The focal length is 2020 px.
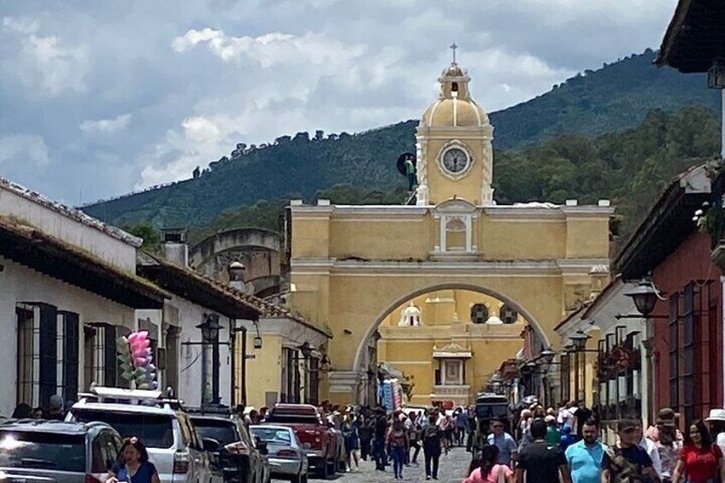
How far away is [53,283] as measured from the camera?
94.0 feet

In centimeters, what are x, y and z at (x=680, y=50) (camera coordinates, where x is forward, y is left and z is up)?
(2081, -328, 197)

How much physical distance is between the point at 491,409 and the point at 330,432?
53.0 feet

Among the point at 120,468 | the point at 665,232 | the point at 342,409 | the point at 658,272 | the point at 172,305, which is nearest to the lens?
the point at 120,468

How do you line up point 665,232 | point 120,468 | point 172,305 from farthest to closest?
point 172,305
point 665,232
point 120,468

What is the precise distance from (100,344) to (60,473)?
1515 cm

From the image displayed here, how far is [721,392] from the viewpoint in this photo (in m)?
23.7

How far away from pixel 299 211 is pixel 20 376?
5250cm

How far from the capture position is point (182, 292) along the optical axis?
130 feet

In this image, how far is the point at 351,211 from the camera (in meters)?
79.4

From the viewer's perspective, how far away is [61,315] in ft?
95.3

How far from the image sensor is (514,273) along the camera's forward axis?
78000 mm

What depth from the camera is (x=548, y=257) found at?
3068 inches

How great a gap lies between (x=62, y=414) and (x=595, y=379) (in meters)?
26.7

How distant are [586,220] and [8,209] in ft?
171

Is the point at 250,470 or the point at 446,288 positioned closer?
the point at 250,470

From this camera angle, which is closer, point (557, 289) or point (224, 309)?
point (224, 309)

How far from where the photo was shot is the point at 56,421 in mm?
20047

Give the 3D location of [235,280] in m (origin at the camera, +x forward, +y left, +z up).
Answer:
(57.09, 3.58, -1.11)

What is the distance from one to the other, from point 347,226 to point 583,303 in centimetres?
1823

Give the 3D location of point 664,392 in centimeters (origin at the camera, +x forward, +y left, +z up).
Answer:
(3144, -470, -235)

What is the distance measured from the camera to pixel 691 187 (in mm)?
22625

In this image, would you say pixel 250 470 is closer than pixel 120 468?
No
